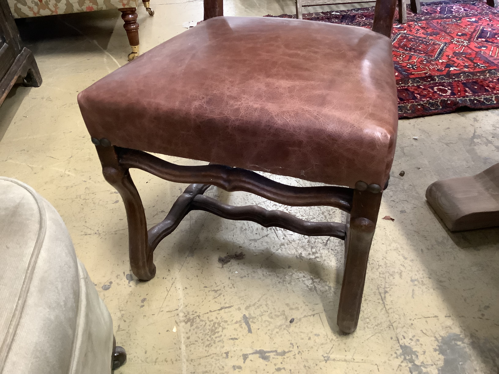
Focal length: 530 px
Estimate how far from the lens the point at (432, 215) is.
around 1390 millimetres

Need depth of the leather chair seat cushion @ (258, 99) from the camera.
around 851 millimetres

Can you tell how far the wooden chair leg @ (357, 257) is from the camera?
around 959 millimetres

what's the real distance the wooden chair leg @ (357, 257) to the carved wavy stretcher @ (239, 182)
around 255 millimetres

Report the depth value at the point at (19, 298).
around 676 millimetres

